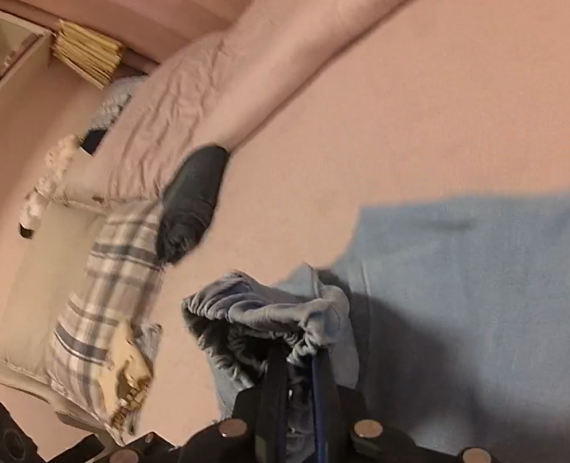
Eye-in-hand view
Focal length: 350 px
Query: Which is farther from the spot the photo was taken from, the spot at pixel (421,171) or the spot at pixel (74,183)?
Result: spot at pixel (74,183)
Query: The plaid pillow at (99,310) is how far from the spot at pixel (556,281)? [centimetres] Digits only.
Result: 96.1
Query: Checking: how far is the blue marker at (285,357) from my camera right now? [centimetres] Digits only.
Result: No blue marker in view
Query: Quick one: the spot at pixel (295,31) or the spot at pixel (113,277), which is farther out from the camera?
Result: spot at pixel (113,277)
